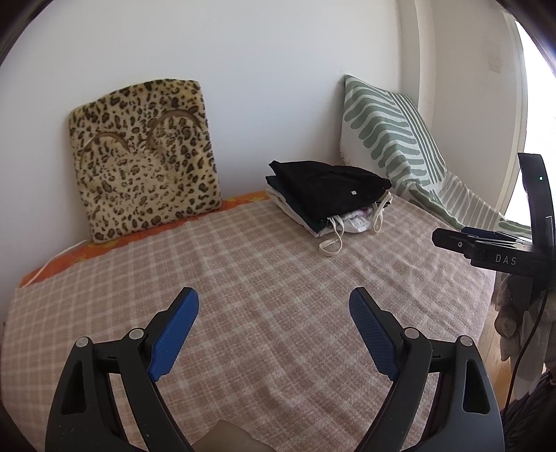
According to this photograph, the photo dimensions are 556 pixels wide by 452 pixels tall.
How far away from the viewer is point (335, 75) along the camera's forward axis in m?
0.640

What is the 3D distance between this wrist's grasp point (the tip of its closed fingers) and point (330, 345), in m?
0.168

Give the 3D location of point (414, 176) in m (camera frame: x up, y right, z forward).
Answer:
(0.190, 0.491, 0.615)

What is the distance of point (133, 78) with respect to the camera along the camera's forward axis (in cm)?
34.1

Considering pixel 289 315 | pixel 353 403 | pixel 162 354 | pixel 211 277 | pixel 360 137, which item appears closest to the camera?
pixel 162 354

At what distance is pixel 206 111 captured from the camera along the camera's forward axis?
495 mm

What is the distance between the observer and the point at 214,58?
0.425 m

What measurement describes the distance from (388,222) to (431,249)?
0.132 m

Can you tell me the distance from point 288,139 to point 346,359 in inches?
25.78

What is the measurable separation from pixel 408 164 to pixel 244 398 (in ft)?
2.522

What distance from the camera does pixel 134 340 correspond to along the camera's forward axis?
0.063 m

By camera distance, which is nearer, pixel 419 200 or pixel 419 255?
pixel 419 255

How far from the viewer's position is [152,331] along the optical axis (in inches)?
2.78

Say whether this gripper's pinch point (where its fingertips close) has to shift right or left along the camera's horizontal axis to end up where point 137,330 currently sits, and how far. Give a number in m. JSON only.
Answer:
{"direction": "left", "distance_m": 0.056}

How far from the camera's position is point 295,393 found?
0.617 feet

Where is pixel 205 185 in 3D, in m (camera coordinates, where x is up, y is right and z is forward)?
(0.110, -0.166, 0.497)

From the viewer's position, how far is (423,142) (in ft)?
2.554

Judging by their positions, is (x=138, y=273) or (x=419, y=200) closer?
(x=138, y=273)

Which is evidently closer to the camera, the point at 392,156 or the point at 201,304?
the point at 201,304

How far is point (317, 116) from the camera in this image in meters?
0.693

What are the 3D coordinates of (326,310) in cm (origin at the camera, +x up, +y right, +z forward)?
(-11.3, 7.4, 28.3)

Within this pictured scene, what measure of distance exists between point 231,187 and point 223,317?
453 millimetres

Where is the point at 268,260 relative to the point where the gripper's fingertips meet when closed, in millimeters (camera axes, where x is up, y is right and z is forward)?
(-17, -9, 241)

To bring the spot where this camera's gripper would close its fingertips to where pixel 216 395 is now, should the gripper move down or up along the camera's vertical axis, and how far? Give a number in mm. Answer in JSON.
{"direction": "down", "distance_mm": 149}

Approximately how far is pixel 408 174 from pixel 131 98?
32.79 inches

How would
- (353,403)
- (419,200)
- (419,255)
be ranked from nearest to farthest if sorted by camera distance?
(353,403), (419,255), (419,200)

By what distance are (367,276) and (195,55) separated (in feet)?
2.134
